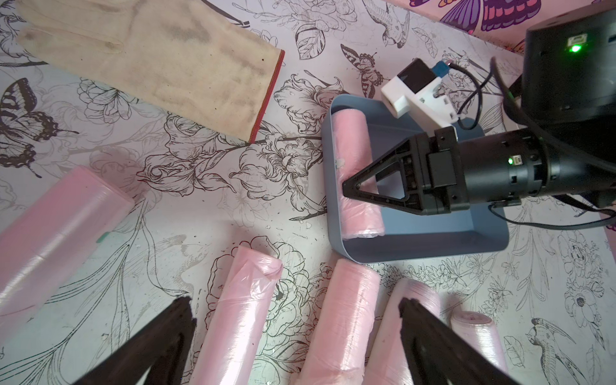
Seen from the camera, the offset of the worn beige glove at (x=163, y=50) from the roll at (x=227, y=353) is 0.085 meters to the left, 0.255 meters up and 0.057 meters forward.
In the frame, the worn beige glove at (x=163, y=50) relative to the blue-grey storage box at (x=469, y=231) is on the left.
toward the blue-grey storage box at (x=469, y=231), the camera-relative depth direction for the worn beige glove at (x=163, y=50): farther
